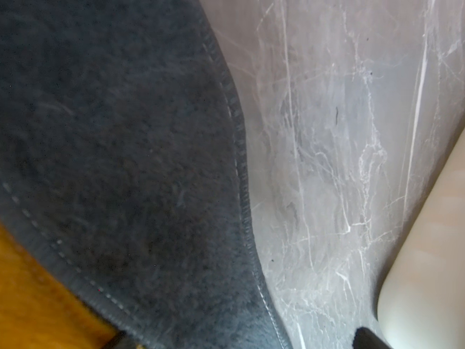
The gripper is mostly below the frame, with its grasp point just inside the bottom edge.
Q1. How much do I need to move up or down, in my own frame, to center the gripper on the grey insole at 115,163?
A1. up by 0.064 meters

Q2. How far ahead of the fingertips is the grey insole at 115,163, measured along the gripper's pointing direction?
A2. 0.015 meters

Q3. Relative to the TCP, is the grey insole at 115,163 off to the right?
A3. no

